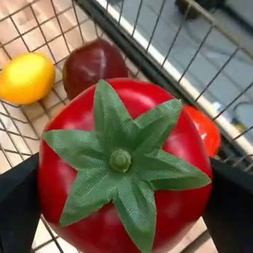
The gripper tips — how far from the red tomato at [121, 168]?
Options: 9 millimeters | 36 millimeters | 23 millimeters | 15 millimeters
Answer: 36 millimeters
